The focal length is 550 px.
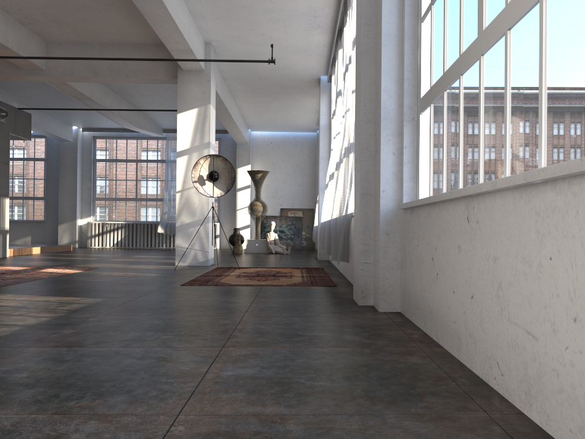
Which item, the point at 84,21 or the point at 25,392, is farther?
the point at 84,21

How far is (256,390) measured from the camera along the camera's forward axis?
87.5 inches

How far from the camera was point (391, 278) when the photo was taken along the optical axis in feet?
14.3

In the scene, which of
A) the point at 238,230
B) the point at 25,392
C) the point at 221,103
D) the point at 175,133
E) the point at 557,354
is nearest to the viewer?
the point at 557,354

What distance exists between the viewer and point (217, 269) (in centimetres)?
891

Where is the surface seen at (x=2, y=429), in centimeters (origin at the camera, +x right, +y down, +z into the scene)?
(-94, 68, 181)

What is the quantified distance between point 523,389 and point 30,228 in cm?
1942

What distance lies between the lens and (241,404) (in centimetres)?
205

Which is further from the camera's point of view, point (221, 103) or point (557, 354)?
point (221, 103)

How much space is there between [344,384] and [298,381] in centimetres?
20

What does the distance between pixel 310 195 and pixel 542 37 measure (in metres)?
16.6

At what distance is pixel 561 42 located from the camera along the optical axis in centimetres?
192

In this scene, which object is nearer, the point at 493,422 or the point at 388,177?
the point at 493,422

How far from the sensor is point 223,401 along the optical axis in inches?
81.9

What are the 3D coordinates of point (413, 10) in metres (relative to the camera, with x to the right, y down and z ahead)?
(0.96, -1.66, 4.32)

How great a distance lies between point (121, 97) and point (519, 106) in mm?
13191

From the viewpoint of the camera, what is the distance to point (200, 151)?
32.2 ft

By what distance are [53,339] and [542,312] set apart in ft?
8.88

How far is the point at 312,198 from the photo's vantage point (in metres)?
18.7

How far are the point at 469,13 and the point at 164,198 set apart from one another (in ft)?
53.6

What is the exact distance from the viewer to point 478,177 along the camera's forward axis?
2783 millimetres

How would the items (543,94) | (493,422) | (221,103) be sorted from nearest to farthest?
(493,422) < (543,94) < (221,103)

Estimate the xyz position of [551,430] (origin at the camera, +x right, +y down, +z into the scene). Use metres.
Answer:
(0.83, 0.68, 1.71)
